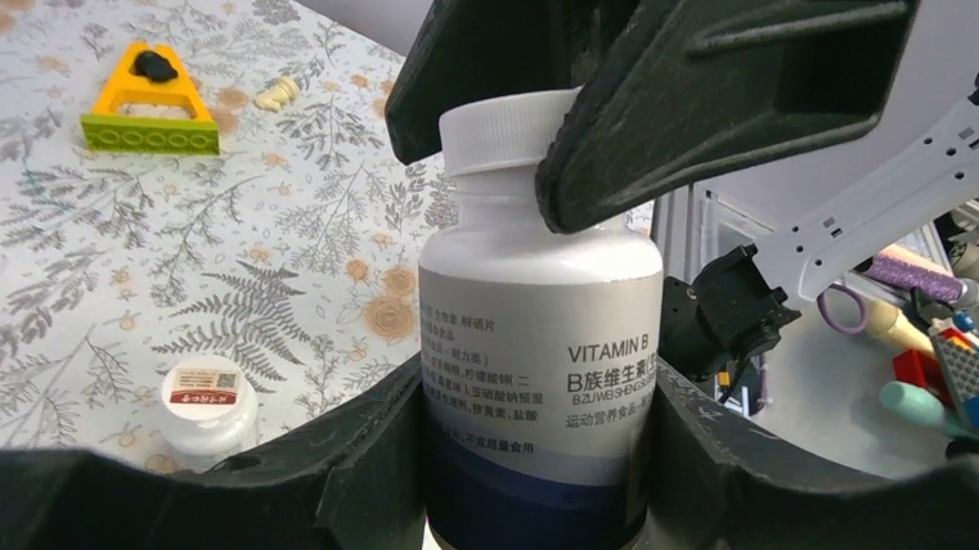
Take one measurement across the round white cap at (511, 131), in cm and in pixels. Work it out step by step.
Actual span ≈ 1.1 cm
Edges: (507, 97), (517, 166)
Span in the image = sqrt((517 - 507)^2 + (166 - 97)^2) = 70 px
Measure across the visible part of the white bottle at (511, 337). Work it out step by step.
Actual span ≈ 4.6 cm
Edges: (422, 337), (656, 337)
Span in the image = 656 - 422 = 234 px
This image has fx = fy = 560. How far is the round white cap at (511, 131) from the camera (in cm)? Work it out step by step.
Distance from the camera = focal length * actual span / span in the image = 560 * 1.1 / 70 = 8.8 cm
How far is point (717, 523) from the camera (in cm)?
7.8
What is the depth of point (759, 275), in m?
0.47
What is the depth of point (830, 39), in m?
0.11
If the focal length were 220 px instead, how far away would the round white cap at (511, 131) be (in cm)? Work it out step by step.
Distance from the camera = focal length * actual span / span in the image = 220 * 1.1 / 70 = 3.5 cm
